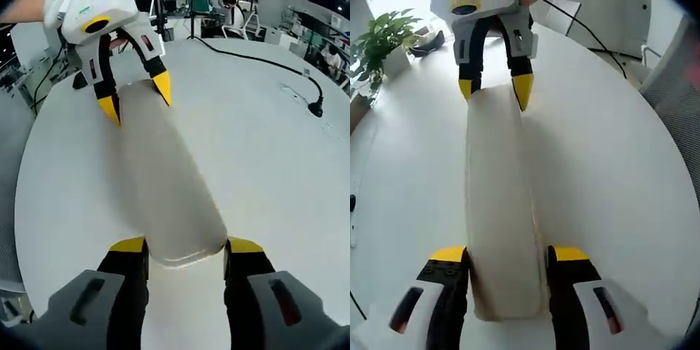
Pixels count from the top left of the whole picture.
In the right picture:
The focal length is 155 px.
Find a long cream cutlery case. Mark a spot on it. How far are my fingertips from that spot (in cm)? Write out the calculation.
Where the fingertips would meet: pixel (511, 236), depth ≈ 12.4 cm
Long cream cutlery case: pixel (502, 197), depth ≈ 10.3 cm
Forward = object depth - fingertip depth = 10.3 - 12.4 = -2.1 cm
Right of the fingertips ≈ -0.6 cm
Down from the fingertips ≈ -3.6 cm
Straight-line distance = √(forward² + right² + down²) = √((-2.1)² + (-0.6)² + (-3.6)²) = 4.2 cm
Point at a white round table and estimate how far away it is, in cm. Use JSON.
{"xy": [615, 168], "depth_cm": 14.1}
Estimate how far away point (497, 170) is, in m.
0.112
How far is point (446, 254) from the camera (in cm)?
8.7
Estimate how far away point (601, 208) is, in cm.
12.9
